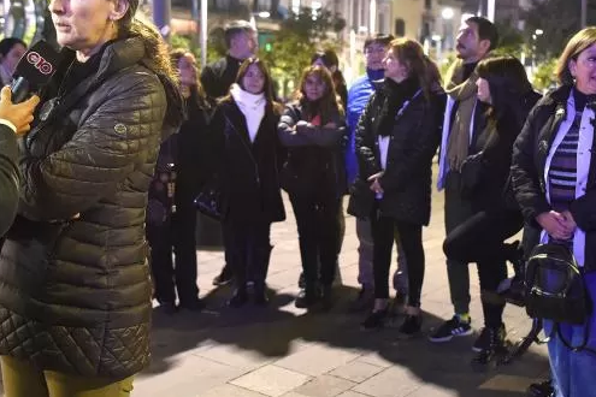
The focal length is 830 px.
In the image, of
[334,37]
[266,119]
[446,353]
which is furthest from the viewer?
[334,37]

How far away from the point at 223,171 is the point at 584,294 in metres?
3.59

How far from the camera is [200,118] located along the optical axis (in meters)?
6.92

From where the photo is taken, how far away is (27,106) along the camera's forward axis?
2375 mm

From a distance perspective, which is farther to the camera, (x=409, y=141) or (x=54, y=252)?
(x=409, y=141)

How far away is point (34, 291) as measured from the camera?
2.62 metres

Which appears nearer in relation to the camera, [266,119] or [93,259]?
[93,259]

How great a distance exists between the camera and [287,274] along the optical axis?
799cm

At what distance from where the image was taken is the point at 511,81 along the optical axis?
5.39 meters

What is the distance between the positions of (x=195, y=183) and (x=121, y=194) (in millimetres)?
4300

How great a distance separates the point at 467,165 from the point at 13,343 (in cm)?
345

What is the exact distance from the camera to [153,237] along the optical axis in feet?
22.2

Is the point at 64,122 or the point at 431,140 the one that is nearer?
the point at 64,122

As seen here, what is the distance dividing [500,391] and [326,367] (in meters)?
1.14

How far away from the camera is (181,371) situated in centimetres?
544

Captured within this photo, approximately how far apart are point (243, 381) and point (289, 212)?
6.99 m

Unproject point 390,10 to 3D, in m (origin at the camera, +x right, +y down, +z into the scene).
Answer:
(6.80, -13.82, 60.09)

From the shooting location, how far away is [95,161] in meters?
2.49

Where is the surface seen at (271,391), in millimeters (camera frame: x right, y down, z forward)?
(-154, 1159, 5065)

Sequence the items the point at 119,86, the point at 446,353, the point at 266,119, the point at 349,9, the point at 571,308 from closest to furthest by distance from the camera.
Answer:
1. the point at 119,86
2. the point at 571,308
3. the point at 446,353
4. the point at 266,119
5. the point at 349,9

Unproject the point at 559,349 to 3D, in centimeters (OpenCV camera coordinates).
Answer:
(135, 78, 423)

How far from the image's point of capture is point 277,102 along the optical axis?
7169mm

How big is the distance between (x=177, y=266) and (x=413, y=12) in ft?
194
